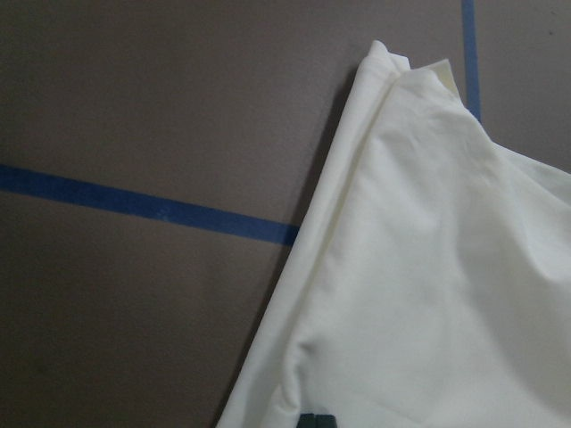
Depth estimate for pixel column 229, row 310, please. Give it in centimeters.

17 cm

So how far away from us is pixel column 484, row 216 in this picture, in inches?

8 in

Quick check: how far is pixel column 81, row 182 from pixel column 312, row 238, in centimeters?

10 cm

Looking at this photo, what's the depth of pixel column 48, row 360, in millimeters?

149 mm

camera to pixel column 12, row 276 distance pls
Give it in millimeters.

153 mm

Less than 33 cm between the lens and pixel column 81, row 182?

Yes

